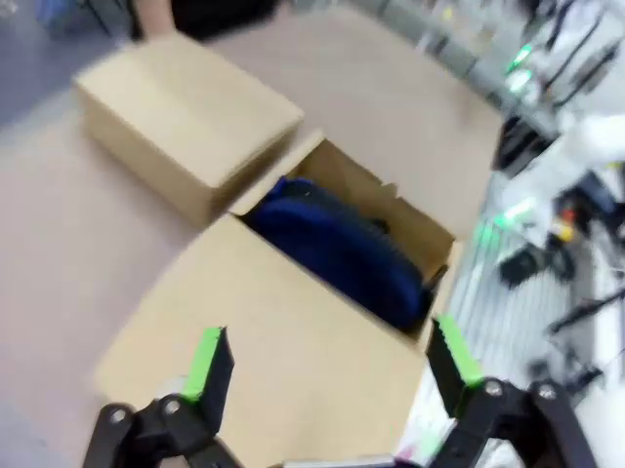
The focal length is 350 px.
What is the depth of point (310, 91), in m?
0.61
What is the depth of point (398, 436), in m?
0.26
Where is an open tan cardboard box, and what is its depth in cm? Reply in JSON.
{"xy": [293, 360], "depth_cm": 27.8}
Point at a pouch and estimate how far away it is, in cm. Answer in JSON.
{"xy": [332, 248], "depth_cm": 35.7}
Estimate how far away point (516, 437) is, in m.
0.09
